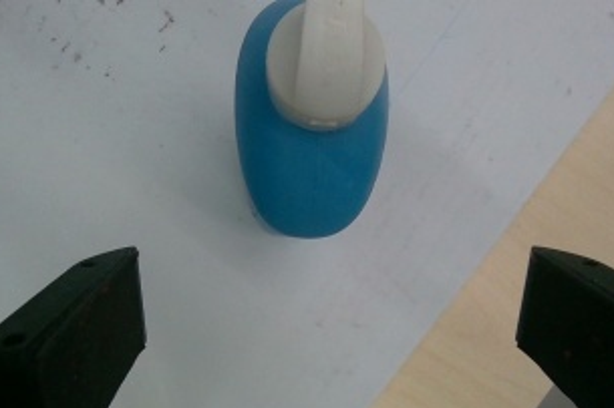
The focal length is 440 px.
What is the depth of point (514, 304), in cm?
33.3
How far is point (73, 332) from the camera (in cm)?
6.9
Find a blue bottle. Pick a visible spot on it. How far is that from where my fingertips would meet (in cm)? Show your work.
Where the fingertips would meet: at (326, 266), depth: about 11.2 cm
Blue bottle: at (311, 75), depth: about 11.2 cm
Ahead = object depth - fingertip depth = 11.2 - 11.2 = 0.0 cm
Right of the fingertips: about -0.4 cm
Down from the fingertips: about -4.9 cm
Distance = sqrt(ahead^2 + right^2 + down^2) = sqrt(0.0^2 + (-0.4)^2 + (-4.9)^2) = 4.9 cm
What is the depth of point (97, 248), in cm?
29.9
